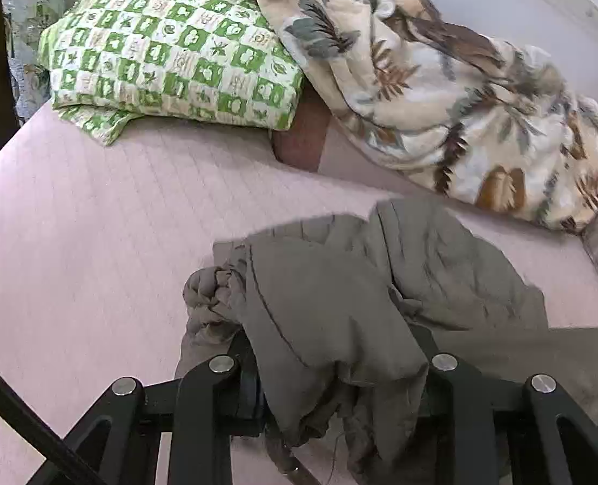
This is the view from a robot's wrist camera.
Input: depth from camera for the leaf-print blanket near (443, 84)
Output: 54.5 cm
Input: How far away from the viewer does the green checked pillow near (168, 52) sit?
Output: 42.2 cm
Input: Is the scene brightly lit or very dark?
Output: Fairly bright
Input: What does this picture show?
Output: Black gripper jaws are at a bunched-up grey-brown garment on a pink bed, with a green and white pillow and a leaf-print blanket behind it.
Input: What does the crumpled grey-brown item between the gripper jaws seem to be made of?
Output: Fabric
